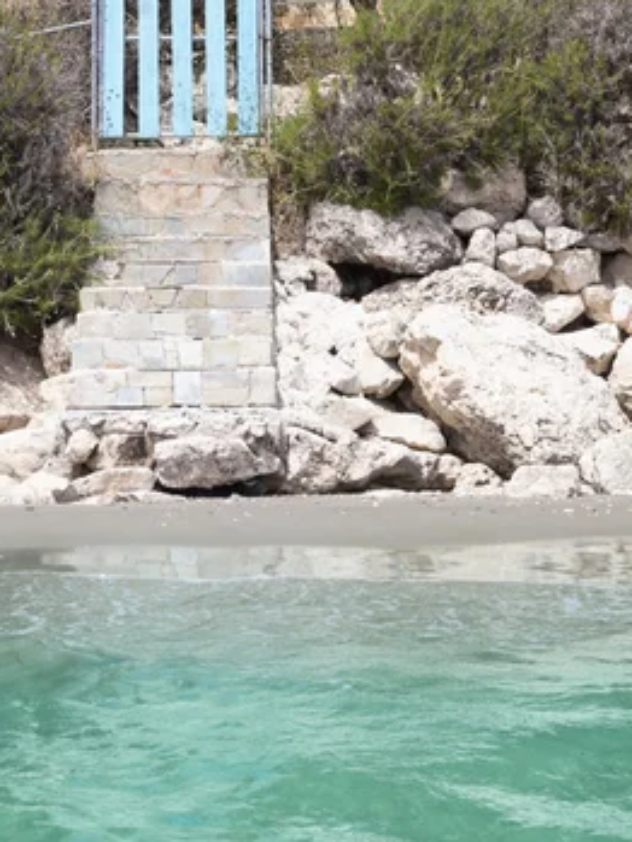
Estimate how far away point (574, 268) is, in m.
9.383
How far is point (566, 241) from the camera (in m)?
9.461
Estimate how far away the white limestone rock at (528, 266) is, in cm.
936.7
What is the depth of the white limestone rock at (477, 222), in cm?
957.8
